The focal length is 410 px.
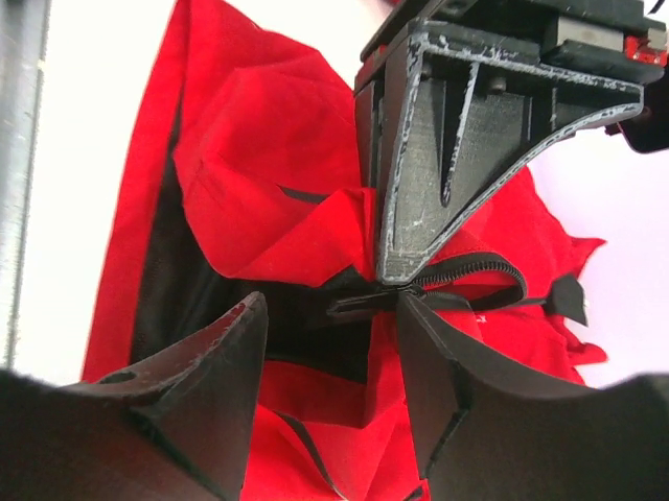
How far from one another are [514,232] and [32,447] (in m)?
0.492

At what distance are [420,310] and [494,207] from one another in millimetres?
384

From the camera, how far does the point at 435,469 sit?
92 mm

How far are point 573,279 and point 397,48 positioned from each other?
58.5cm

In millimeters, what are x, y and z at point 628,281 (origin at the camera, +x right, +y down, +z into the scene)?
(451, 43, 620)

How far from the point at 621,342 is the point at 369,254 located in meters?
0.653

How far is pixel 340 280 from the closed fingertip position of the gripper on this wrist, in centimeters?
1.3

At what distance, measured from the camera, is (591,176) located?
2.204 ft

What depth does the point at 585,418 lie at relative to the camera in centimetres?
4.3

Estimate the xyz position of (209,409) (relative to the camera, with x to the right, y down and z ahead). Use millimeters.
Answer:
(-25, 30, 78)

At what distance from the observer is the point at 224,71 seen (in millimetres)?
298

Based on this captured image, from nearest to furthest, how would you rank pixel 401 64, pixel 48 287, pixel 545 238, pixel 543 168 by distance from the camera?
pixel 401 64 < pixel 48 287 < pixel 545 238 < pixel 543 168

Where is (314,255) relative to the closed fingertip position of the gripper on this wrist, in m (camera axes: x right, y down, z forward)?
(-0.007, -0.017, 0.005)

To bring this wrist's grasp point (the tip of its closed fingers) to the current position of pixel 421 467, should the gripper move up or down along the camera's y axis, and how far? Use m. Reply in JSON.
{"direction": "down", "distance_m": 0.038}

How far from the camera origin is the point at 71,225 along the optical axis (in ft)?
0.754

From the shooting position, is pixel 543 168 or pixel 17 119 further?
pixel 543 168

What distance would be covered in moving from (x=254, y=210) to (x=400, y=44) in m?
0.088

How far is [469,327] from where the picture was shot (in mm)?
160

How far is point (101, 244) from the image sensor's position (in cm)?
23.9

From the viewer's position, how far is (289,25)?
0.380m

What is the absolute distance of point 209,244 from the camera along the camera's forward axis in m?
0.184

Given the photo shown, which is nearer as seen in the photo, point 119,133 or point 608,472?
point 608,472

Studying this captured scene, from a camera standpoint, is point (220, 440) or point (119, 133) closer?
point (220, 440)

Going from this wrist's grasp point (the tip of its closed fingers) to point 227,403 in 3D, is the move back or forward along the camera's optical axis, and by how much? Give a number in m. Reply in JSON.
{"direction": "back", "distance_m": 0.058}

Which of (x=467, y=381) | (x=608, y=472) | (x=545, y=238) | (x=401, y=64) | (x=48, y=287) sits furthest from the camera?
(x=545, y=238)

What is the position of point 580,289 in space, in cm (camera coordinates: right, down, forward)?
(36.6, 5.4, 60.4)

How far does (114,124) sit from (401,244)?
214mm
